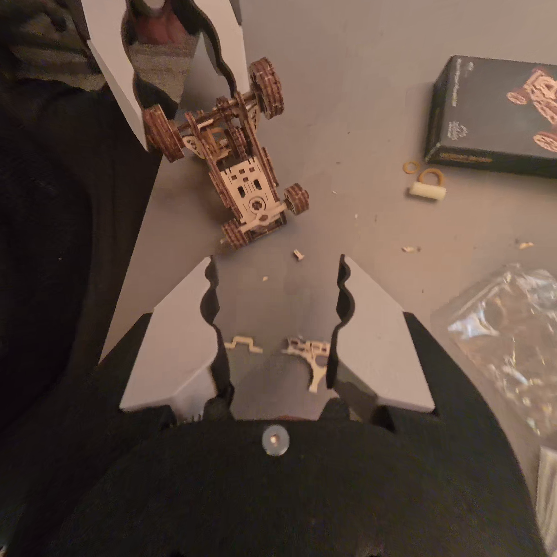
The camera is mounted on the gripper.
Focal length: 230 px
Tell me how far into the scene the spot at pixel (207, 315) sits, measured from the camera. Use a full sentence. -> Seen from the camera, the spot at pixel (207, 315) lies at a depth of 3.8 in.
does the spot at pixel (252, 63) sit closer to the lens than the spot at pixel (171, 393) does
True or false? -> False
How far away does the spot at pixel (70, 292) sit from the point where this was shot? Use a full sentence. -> Looking through the camera, the spot at pixel (70, 292) is about 7.8 in away.
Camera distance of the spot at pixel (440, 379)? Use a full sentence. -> Measured from the camera, the spot at pixel (440, 379) is 2.6 in away.
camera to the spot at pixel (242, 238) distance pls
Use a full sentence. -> In camera coordinates, the spot at pixel (242, 238) has a depth of 6.8 in.
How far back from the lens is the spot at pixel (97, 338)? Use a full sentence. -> Looking through the camera, the spot at pixel (97, 338) is about 7.7 in away.
